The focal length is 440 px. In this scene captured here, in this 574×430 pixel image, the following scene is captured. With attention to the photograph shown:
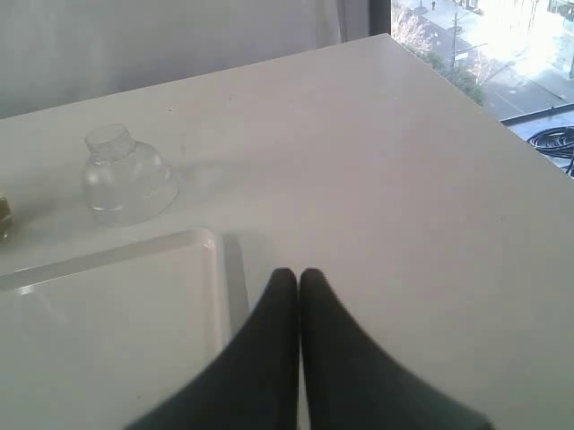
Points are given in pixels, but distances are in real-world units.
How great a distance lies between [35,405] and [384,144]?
373 millimetres

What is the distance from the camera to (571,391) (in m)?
0.242

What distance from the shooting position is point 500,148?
1.419 feet

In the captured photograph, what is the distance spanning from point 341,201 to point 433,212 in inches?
3.17

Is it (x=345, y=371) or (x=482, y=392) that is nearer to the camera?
(x=345, y=371)

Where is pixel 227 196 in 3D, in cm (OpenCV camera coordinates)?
(-5.8, 0.2, 43.8)

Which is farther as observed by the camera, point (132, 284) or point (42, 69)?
point (42, 69)

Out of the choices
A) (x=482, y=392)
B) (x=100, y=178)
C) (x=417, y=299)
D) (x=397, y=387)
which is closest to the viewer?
(x=397, y=387)

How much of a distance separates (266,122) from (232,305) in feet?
0.927

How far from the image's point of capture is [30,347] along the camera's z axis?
324mm

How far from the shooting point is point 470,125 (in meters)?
0.473

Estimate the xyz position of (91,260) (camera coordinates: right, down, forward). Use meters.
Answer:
(-0.167, 0.057, 0.384)

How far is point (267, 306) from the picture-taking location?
9.5 centimetres

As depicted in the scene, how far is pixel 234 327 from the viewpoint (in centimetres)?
31.1

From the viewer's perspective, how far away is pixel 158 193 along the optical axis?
43.5cm

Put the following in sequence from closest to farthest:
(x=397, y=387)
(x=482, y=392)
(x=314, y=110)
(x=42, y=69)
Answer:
(x=397, y=387)
(x=482, y=392)
(x=314, y=110)
(x=42, y=69)

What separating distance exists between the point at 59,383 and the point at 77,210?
20.3 centimetres

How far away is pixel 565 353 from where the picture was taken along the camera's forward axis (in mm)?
260

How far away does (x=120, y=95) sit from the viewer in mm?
698

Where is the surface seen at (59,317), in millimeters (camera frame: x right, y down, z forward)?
(-174, 95, 343)

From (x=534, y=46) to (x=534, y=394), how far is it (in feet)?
6.474

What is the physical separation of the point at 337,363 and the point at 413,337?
0.231 meters

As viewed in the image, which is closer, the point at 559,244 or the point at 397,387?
the point at 397,387
